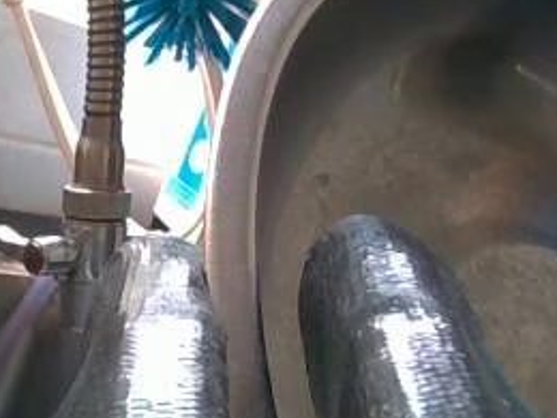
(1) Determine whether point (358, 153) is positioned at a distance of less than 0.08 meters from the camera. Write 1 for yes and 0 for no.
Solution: 0
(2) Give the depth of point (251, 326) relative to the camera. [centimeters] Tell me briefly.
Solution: The estimated depth of point (251, 326) from the camera is 8.8 centimeters.
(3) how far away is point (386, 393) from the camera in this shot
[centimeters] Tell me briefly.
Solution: The estimated depth of point (386, 393) from the camera is 6.9 centimeters.
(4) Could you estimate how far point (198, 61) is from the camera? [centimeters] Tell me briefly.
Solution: The depth of point (198, 61) is 33.7 centimeters.
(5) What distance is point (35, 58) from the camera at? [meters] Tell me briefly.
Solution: The depth of point (35, 58) is 0.399 meters.
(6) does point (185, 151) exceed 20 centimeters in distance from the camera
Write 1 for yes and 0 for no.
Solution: 1
